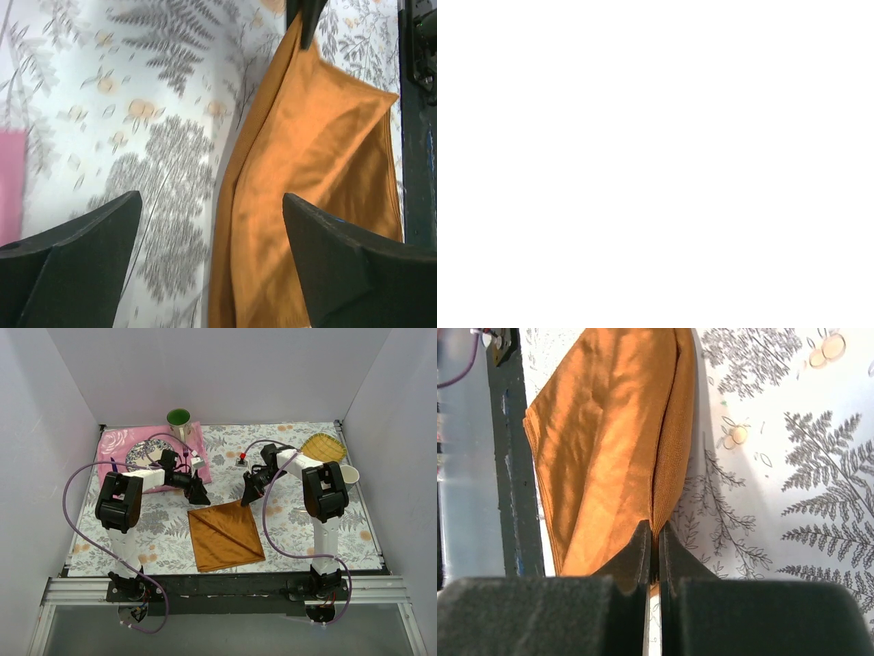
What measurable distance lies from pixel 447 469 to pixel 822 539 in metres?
0.800

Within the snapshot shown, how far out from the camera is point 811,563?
0.142m

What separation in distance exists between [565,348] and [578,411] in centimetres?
9.4

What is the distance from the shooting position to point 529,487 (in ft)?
1.201

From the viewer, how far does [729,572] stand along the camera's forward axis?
17.4 cm

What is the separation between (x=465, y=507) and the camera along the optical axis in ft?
1.903

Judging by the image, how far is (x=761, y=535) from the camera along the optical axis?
0.160 m

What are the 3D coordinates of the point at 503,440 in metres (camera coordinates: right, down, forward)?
(-0.224, -0.076, 0.425)

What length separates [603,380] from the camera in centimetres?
22.7

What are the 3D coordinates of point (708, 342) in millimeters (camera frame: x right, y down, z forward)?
(33, -94, 180)

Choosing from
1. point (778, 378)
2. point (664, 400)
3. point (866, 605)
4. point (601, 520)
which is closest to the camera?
point (866, 605)

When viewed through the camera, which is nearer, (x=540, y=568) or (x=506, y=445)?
(x=540, y=568)

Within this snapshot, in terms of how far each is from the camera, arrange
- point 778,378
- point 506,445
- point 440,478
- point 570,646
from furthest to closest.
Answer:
point 440,478 > point 506,445 > point 778,378 > point 570,646

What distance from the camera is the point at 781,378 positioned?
15.0cm

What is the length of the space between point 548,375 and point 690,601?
348mm

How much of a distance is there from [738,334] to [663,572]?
148mm

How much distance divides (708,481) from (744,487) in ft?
0.081

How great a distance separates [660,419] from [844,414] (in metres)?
0.094

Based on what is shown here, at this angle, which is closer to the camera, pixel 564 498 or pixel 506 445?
pixel 564 498

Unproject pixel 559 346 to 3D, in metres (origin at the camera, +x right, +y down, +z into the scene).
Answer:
(-0.103, -0.156, 0.307)

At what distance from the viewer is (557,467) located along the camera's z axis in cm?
27.5

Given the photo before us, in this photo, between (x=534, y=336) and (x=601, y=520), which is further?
(x=534, y=336)

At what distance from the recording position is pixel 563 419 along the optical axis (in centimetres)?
26.6
